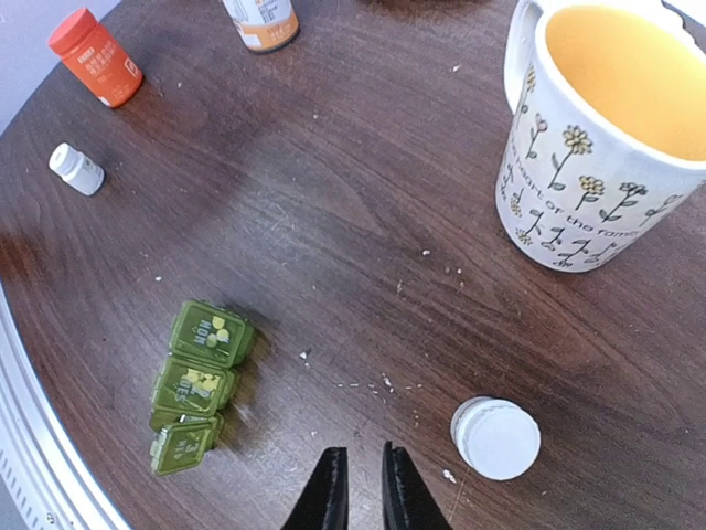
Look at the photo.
> Tell me how far into the scene pixel (130, 421) sits, measured from the camera.
about 20.8 cm
> Guess how far pixel (406, 251) is from the lens.
about 21.4 cm
> Does the camera see pixel (330, 369) from a shorter distance than pixel (143, 56)? Reply YES or NO.
YES
